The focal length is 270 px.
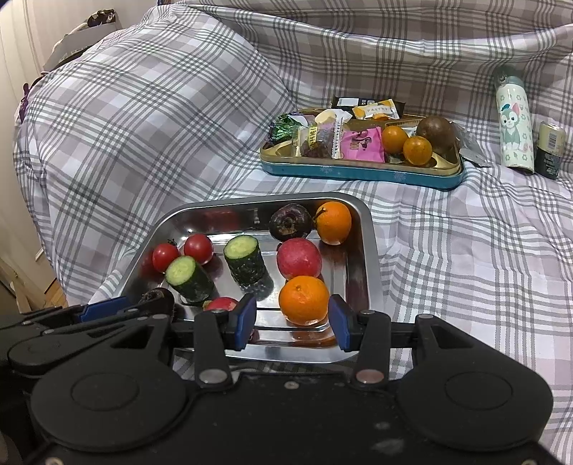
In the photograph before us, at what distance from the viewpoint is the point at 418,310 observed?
20.4 centimetres

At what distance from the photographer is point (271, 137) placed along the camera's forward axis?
15.60 inches

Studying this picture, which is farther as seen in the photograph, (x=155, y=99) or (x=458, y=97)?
(x=458, y=97)

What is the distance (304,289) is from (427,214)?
0.566ft

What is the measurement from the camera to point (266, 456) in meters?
0.034

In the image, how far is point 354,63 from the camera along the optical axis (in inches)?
16.58

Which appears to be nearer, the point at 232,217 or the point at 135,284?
the point at 135,284

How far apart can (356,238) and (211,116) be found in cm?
31.0

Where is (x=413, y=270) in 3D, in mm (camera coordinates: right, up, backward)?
(112, -33, -231)

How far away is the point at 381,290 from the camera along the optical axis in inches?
7.51

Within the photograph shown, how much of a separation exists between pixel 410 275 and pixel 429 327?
0.164m

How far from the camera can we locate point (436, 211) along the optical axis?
0.284m

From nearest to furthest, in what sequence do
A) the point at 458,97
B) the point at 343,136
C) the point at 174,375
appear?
the point at 174,375
the point at 343,136
the point at 458,97

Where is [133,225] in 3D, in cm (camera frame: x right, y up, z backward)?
(-23.5, 1.4, -33.9)

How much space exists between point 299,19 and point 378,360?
567 mm

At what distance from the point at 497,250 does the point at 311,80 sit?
452 mm

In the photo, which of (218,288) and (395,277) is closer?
(395,277)

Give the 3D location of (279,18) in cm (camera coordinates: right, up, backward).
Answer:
(-2.7, 40.2, -37.5)

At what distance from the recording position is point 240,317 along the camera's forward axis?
10.2 cm

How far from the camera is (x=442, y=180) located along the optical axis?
0.970 ft

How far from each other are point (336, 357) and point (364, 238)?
0.358 feet

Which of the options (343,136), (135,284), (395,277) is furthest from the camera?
(343,136)

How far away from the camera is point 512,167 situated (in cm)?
30.4
